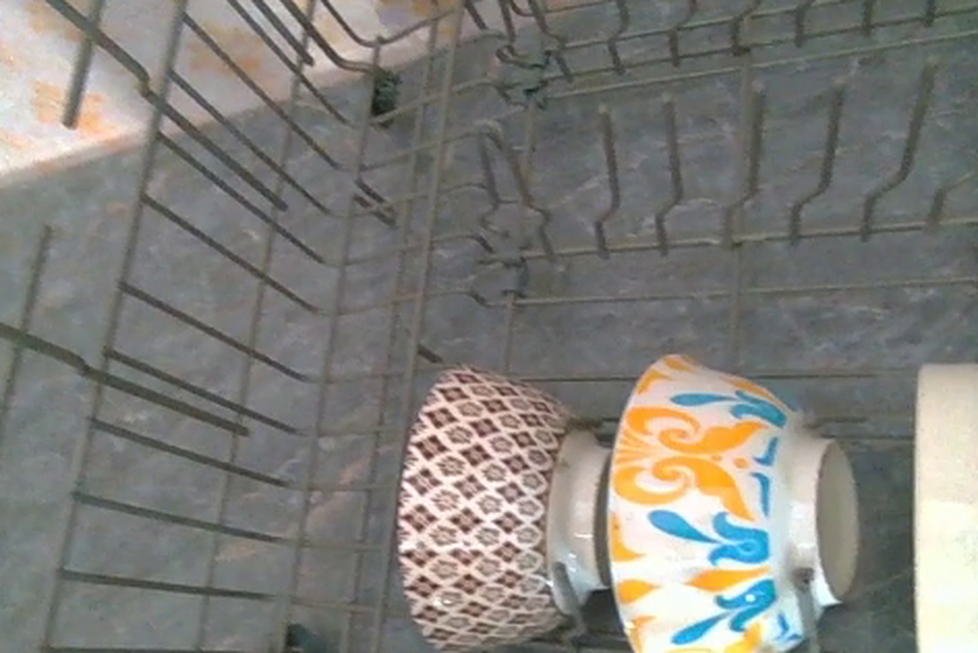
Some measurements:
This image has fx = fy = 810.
(1) How broad is the brown-and-white patterned bowl at [487, 432]?
Solution: Approx. 5 cm.
(2) Out of the orange-and-blue floral bowl at [732, 515] and the brown-and-white patterned bowl at [487, 432], which one is the farther away?
Solution: The brown-and-white patterned bowl.
(3) From the image, estimate how long the brown-and-white patterned bowl at [487, 432] really is.
Solution: Approx. 10 cm.
